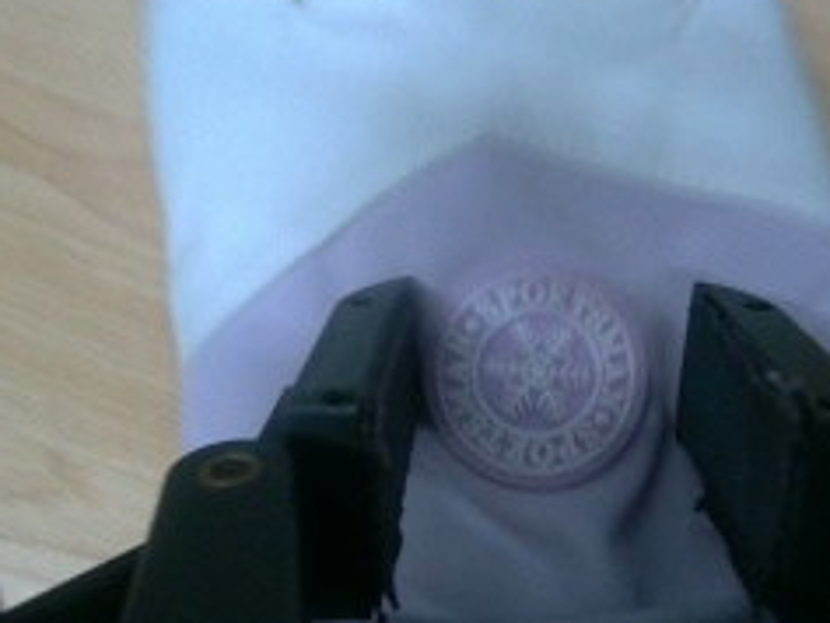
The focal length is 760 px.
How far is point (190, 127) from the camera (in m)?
0.13
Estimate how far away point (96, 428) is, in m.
0.14
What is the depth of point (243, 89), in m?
0.13
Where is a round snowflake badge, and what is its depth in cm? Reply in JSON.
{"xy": [534, 362], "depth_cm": 10.3}
